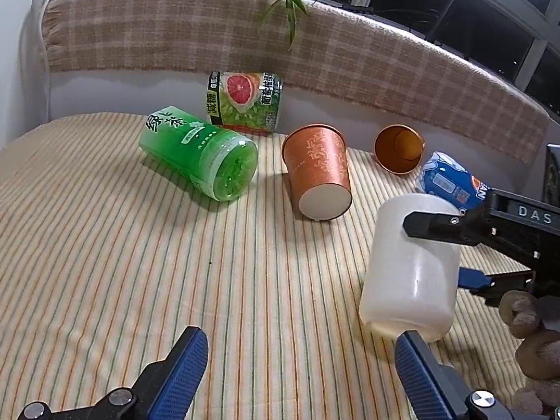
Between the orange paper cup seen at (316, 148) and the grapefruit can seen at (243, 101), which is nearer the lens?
The orange paper cup
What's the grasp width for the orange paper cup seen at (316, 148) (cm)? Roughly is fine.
Approximately 6cm
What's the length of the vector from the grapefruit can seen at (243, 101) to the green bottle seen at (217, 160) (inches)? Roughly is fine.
Approximately 6in
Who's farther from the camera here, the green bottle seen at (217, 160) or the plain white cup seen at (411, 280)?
The green bottle
